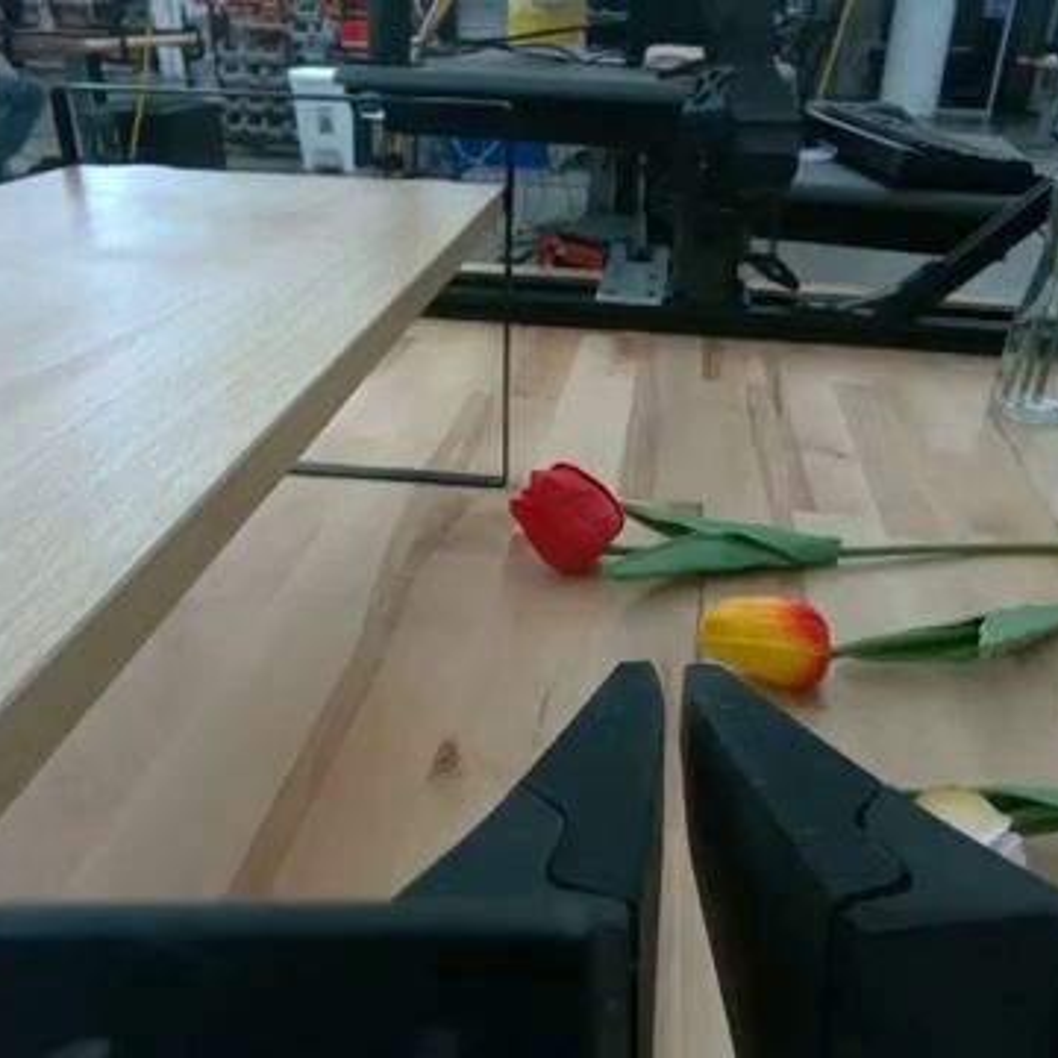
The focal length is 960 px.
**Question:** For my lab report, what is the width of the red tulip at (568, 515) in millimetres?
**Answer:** About 43 mm.

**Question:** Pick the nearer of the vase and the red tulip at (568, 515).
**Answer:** The red tulip sits closer.

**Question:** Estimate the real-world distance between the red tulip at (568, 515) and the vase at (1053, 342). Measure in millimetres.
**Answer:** Best guess: 345 mm.

